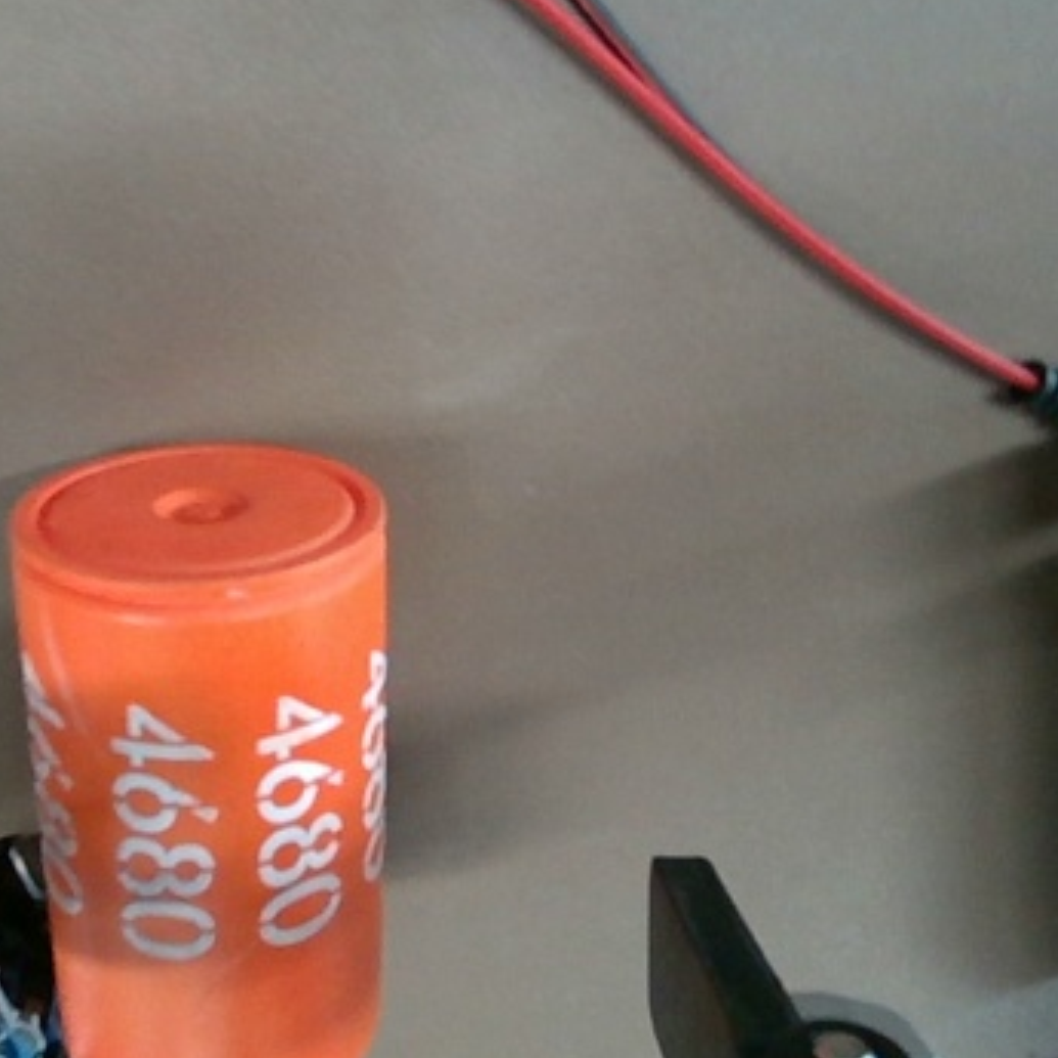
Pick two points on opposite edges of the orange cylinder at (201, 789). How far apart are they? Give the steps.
Physical size ≈ 4.3 cm
Endpoints: (38, 789), (384, 789)
Size in pixels = 384 - 38 = 346 px
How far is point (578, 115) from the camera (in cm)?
16.2
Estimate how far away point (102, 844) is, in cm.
14.0
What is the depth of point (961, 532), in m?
0.19
